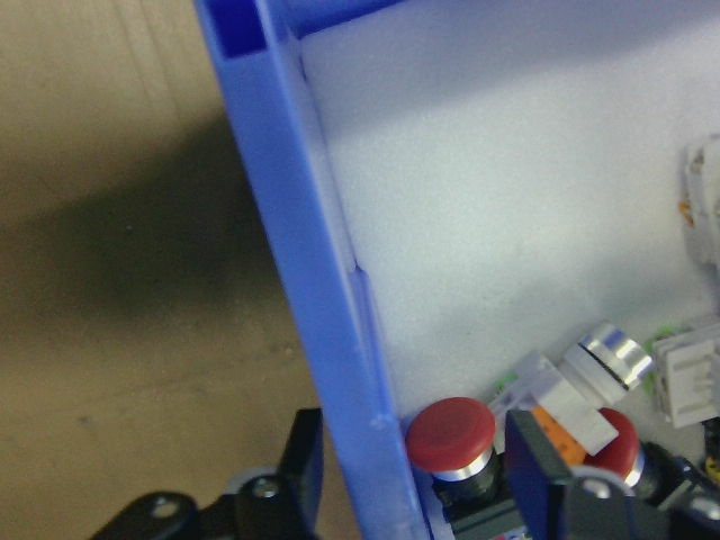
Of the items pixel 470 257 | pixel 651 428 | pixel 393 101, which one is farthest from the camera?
pixel 651 428

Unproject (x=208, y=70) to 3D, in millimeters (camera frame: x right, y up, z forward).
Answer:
(-65, 84, 218)

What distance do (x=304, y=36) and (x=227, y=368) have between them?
0.156 meters

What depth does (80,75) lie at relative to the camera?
0.216m

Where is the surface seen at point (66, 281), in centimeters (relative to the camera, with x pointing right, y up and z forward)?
(-13.7, -0.5, 23.9)

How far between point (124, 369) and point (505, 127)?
210 millimetres

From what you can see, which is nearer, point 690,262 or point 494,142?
point 494,142

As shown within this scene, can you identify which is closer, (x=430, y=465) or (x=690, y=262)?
(x=430, y=465)

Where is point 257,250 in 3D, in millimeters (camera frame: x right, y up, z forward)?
(-50, 9, 240)

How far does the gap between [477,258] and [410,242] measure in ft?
0.107

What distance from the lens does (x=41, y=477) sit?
26.5cm

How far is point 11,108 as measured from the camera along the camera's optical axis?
21.8cm

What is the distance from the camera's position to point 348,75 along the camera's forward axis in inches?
8.40

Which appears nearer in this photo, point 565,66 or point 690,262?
point 565,66

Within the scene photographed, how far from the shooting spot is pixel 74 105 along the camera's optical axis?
0.219 metres

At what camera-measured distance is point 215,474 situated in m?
0.271

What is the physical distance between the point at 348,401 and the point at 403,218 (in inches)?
4.46

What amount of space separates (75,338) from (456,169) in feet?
0.635

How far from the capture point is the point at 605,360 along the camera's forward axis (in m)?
0.236

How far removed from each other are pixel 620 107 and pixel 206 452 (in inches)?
10.09

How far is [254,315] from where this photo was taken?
24.9 cm

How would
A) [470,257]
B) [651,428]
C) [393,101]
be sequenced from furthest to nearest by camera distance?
1. [651,428]
2. [470,257]
3. [393,101]

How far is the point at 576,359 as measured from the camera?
0.243 meters
